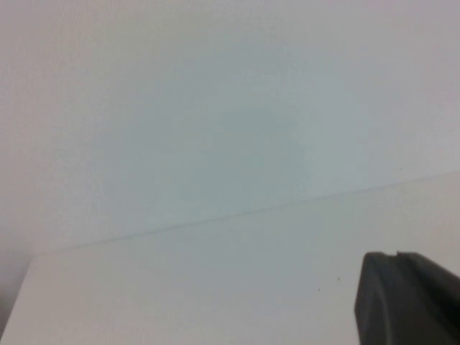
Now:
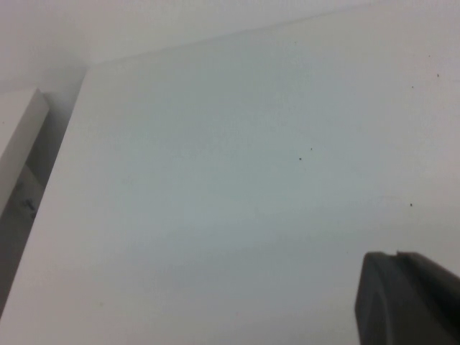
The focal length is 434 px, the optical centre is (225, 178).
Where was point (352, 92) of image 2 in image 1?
[267, 300]
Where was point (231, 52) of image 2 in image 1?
[165, 252]
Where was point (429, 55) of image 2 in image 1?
[328, 265]
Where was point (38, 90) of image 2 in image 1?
out of view
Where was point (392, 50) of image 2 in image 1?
[299, 259]
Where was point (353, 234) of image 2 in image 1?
out of view
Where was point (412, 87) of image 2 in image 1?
[315, 297]
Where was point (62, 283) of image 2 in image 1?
out of view
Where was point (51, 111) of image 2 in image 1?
out of view
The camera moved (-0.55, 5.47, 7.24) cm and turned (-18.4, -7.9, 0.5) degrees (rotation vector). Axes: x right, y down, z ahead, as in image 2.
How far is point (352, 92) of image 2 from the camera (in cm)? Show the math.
Same point in image 1: (267, 300)
Lens distortion: small
Without the rotation = (267, 300) rotated by (18.4, 7.9, -0.5) degrees = (327, 158)
Shift in y = 158 − 92 = 66 px
Pixels from centre = 158 − 178 = -20 px
Depth = (focal length × move down − pixels from centre × move ahead) ÷ shift = (434 × 5.47 − (-20) × 7.24) ÷ 66 = (2373.98 − (-144.8)) ÷ 66 = 2518.78 ÷ 66 = 38.2 cm
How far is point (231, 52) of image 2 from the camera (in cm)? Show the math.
Same point in image 1: (165, 252)
Lens distortion: small
Without the rotation = (165, 252) rotated by (18.4, 7.9, -0.5) degrees = (226, 111)
Shift in y = 111 − 52 = 59 px
Pixels from centre = 111 − 178 = -67 px
Depth = (focal length × move down − pixels from centre × move ahead) ÷ shift = (434 × 5.47 − (-67) × 7.24) ÷ 59 = (2373.98 − (-485.08)) ÷ 59 = 2859.06 ÷ 59 = 48.5 cm
